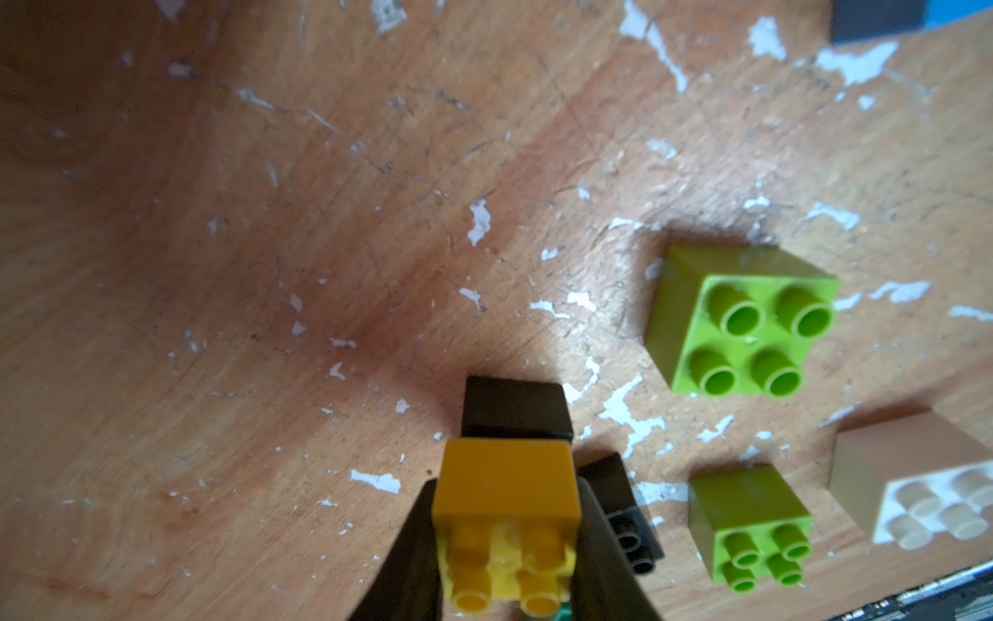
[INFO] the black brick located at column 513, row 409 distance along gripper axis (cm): 1.5
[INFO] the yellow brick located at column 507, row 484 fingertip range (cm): 2.2
